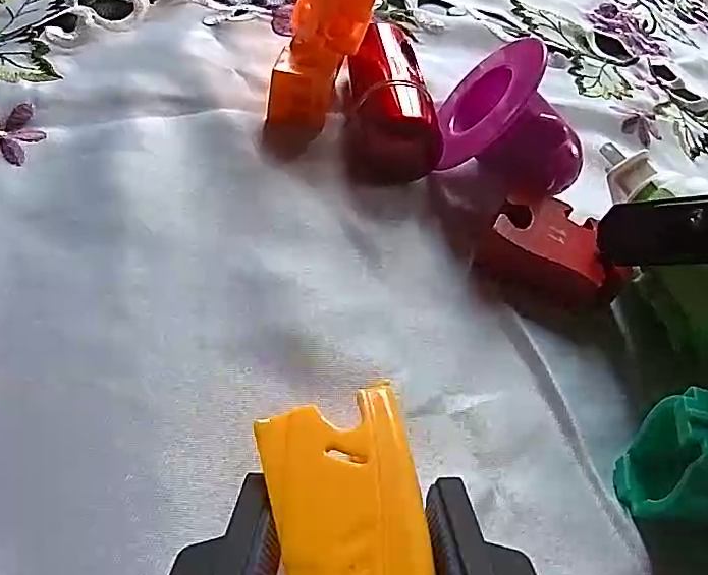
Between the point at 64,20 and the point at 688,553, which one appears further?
the point at 64,20

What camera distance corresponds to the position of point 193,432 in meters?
0.129

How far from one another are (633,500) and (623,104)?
21.7 centimetres

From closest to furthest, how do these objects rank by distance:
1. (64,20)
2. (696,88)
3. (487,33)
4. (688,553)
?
(688,553) → (64,20) → (487,33) → (696,88)

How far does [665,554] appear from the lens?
0.440 feet

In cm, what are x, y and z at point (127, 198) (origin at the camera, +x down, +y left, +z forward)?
(-2.5, 6.3, 16.6)

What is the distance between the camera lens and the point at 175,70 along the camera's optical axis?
208 mm

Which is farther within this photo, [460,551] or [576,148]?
[576,148]

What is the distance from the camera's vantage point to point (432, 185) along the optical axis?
0.665 feet

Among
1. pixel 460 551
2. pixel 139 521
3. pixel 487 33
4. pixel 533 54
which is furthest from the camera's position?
pixel 487 33

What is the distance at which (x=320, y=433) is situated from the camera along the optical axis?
0.112 meters

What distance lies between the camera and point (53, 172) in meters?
0.165

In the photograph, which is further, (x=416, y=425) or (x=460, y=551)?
(x=416, y=425)

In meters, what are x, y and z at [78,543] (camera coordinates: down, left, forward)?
(0.050, 0.054, 0.107)

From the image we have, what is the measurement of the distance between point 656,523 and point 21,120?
0.709 ft

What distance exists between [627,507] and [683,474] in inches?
0.78

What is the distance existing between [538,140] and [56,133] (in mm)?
151

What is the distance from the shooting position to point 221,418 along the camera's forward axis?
13.3 centimetres

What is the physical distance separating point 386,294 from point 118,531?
0.092m

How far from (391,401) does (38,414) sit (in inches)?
2.99

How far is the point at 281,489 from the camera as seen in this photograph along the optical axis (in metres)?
0.103

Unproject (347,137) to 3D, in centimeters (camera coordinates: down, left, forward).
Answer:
(-5.1, 0.2, 20.8)

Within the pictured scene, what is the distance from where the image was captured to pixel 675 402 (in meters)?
0.132
